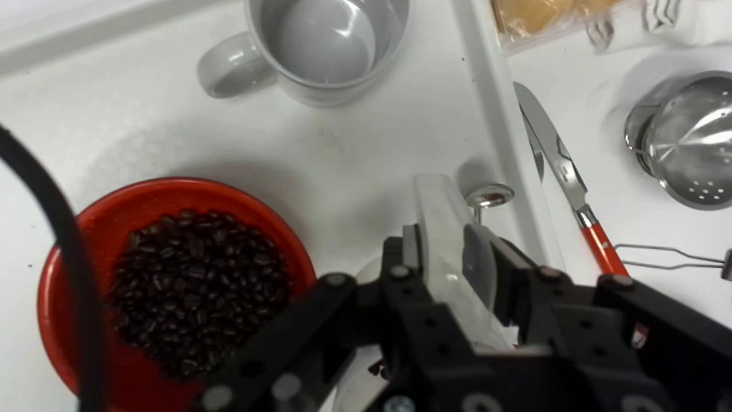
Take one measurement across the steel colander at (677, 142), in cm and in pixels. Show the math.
Physical span ≈ 8.3 cm
Endpoints: (677, 83), (677, 200)
Span in the image = 200 - 83 = 117 px
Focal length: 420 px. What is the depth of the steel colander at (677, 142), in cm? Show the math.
Depth = focal length × physical span / span in the image = 420 × 8.3 / 117 = 29.8 cm
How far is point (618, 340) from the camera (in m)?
0.093
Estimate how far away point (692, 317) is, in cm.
10.9
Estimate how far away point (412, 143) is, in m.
0.314
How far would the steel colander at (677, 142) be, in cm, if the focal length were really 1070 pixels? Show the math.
Depth = focal length × physical span / span in the image = 1070 × 8.3 / 117 = 75.9 cm
